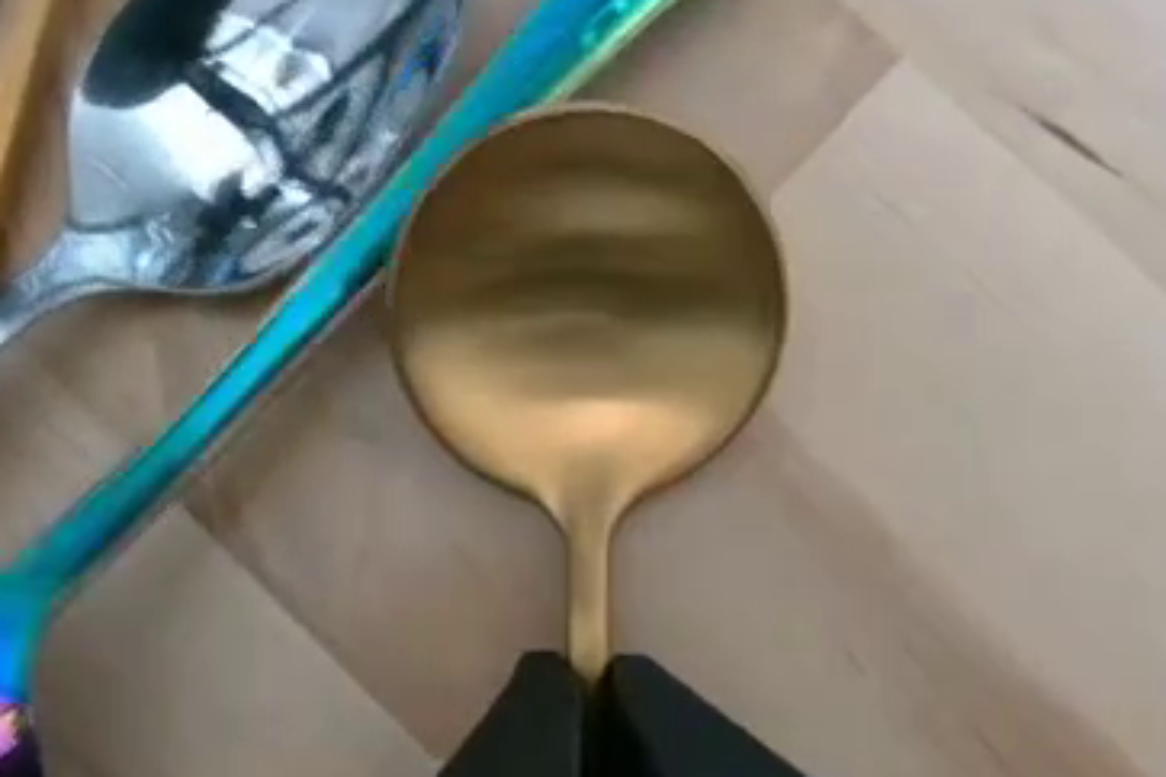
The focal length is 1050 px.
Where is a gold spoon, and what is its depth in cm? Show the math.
Location: (589, 271)
Endpoints: (392, 265), (714, 452)
Size in pixels = √((714 - 392)² + (452 - 265)²) = 372 px
Real size ≈ 3.7 cm
Distance from the camera = focal length × real size / size in pixels = 1050 × 3.7 / 372 = 10.4 cm
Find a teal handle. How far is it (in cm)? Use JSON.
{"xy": [547, 62], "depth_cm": 10.4}
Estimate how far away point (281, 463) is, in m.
0.106
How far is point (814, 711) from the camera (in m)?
0.104
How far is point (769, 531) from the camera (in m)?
0.105
